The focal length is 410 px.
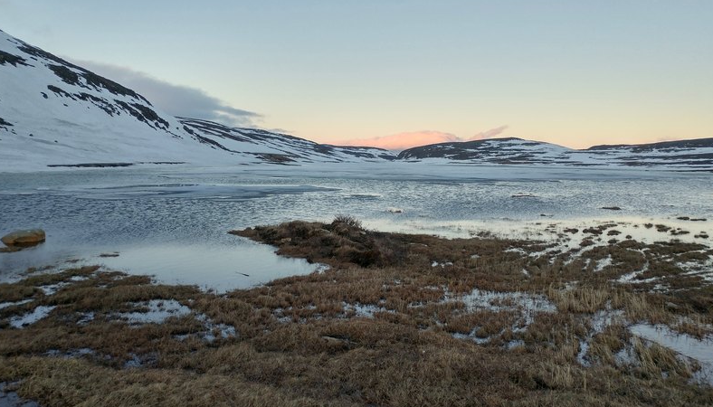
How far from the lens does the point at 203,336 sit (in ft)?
37.9

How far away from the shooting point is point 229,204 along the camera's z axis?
43.1 metres

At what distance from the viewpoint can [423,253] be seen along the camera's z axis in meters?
23.2

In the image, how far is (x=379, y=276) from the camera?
728 inches

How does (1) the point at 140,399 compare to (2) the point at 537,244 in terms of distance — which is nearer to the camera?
(1) the point at 140,399

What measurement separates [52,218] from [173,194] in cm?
1805

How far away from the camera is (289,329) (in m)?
11.7

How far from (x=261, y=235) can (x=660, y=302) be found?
21.8 m

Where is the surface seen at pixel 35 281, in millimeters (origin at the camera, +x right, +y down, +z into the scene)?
(-12426, 3042, 16298)

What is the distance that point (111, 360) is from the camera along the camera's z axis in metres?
9.75

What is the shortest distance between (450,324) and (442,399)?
4782mm

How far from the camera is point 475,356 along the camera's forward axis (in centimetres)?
977

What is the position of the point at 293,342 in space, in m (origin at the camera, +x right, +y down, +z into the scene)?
(-1.66, 3.68, 10.90)

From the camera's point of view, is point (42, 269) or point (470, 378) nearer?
point (470, 378)

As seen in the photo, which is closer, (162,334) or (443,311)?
(162,334)

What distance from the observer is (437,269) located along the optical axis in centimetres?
1949

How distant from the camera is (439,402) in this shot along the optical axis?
7.77 metres

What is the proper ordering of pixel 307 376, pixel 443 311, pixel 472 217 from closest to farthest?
pixel 307 376 → pixel 443 311 → pixel 472 217

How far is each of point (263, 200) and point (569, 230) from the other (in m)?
32.2

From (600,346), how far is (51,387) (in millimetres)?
12241

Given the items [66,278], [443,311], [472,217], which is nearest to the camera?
[443,311]

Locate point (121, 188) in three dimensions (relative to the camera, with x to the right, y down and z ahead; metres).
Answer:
(-30.94, -1.96, 55.05)

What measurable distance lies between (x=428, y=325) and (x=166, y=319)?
7985 millimetres
